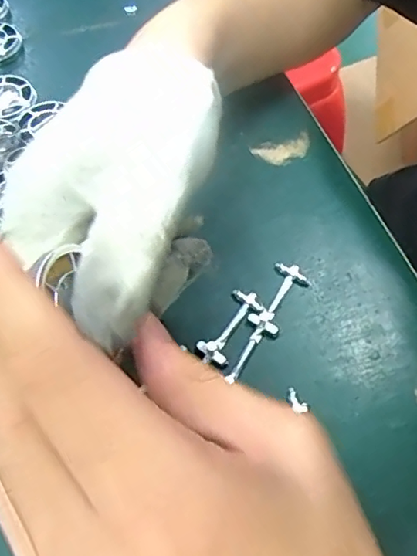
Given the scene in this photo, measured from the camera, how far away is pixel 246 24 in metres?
0.254

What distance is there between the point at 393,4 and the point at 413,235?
165 mm

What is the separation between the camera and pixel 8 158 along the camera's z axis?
290mm

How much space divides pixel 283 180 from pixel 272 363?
0.108 m

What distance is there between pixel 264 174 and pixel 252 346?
0.104 meters

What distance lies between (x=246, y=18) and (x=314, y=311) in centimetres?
14.7

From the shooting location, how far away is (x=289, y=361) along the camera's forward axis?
0.258 m

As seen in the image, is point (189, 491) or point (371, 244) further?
point (371, 244)

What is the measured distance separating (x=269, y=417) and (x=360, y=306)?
13.1 centimetres

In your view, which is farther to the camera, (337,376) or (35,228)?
(337,376)

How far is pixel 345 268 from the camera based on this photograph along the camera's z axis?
0.281 m

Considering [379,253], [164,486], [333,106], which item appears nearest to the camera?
[164,486]

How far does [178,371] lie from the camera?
16.4 centimetres

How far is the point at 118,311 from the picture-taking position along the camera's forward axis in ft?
0.502

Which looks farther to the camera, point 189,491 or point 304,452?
point 304,452

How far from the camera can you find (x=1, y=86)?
1.080ft

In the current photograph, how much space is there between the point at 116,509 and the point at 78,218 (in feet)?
0.321

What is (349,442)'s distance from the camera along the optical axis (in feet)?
0.795

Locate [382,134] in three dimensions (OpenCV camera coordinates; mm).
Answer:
(312, -257, 949)

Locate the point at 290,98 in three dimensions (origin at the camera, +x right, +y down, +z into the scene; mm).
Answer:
(52, -114, 332)

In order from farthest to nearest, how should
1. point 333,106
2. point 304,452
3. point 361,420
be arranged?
point 333,106 > point 361,420 > point 304,452

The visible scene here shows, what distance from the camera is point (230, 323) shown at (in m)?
0.263

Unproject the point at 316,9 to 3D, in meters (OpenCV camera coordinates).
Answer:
(0.067, -0.165, 0.314)
